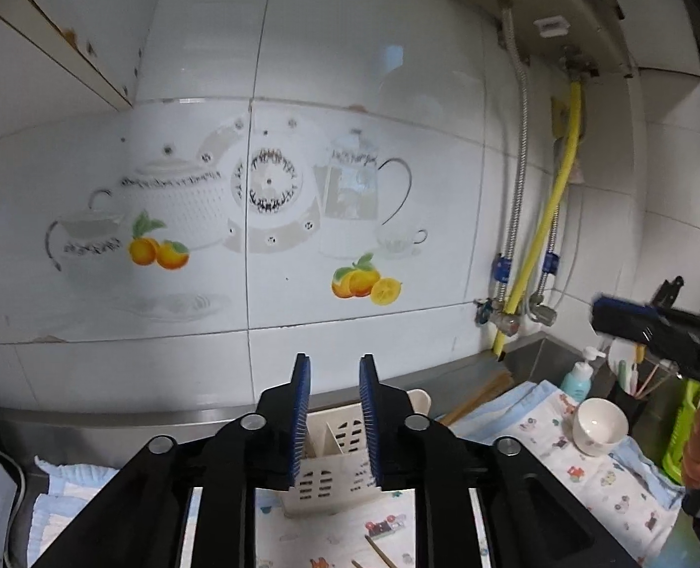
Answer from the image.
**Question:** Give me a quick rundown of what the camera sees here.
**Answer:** A gripper's two black jaws point at a pale slotted holder on a patterned cloth, in front of a white tiled wall printed with teapots and fruit. On the right there's a white bowl, a pump bottle and a green bottle. A yellow hose and metal flexible pipes run down the wall above them.

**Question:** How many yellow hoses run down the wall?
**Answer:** Just one

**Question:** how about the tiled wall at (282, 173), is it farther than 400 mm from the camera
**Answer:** no

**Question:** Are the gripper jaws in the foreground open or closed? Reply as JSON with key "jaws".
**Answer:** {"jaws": "open"}

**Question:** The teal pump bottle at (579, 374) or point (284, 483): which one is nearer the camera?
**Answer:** Of the teal pump bottle at (579, 374) and point (284, 483), the shallower in depth is point (284, 483).

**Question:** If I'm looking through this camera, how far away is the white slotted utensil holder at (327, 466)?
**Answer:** From the lens, the white slotted utensil holder at (327, 466) is about 271 mm away.

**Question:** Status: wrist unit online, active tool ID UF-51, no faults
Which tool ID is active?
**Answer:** UF-51

